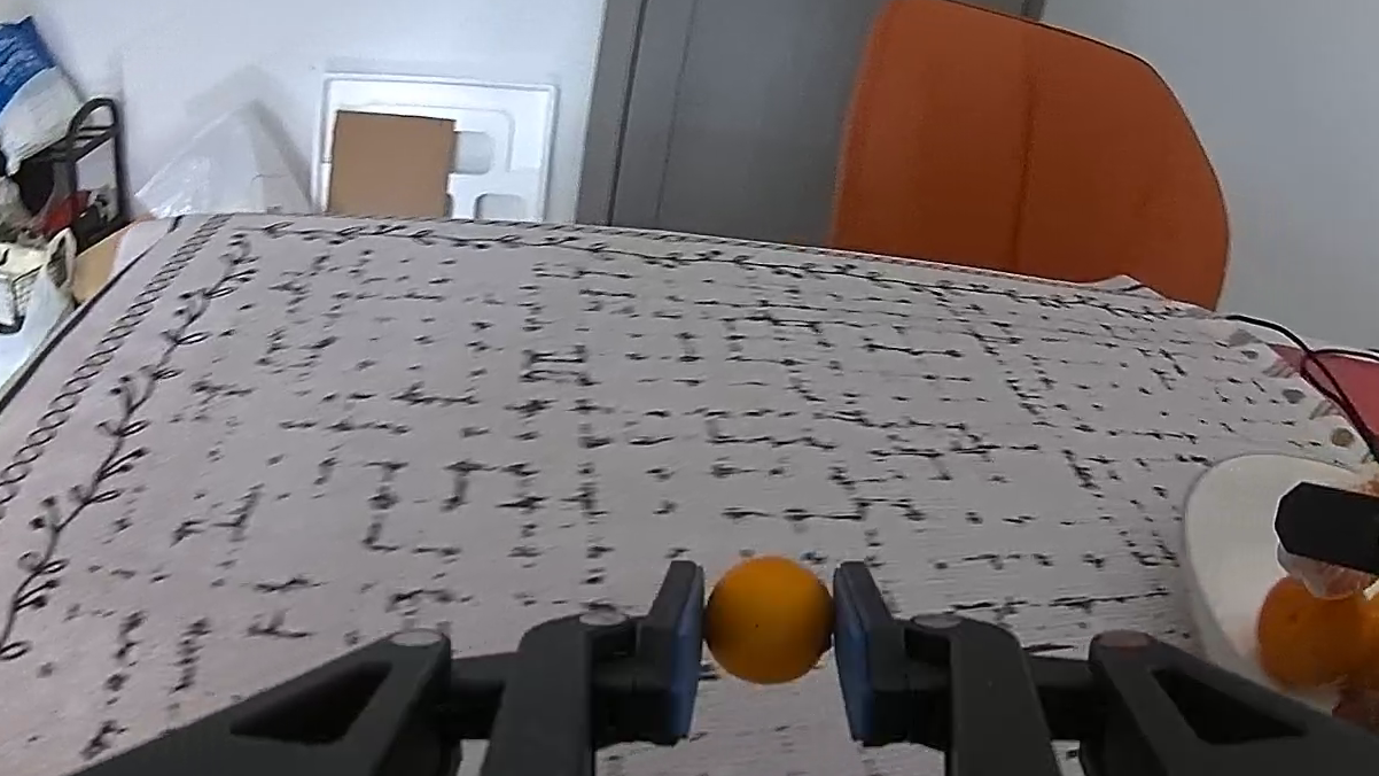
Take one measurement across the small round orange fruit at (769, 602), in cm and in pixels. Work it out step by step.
Real size ≈ 2.0 cm
Edge pixels: (769, 557), (769, 683)
Apparent size = 683 - 557 = 126 px
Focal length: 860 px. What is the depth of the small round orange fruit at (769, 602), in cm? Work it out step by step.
Distance = focal length × real size / apparent size = 860 × 2.0 / 126 = 13.7 cm
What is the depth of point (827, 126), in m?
1.693
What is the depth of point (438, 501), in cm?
24.8
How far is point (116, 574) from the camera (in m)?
0.185
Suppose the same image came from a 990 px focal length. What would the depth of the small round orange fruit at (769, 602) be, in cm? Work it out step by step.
Distance = focal length × real size / apparent size = 990 × 2.0 / 126 = 15.7 cm
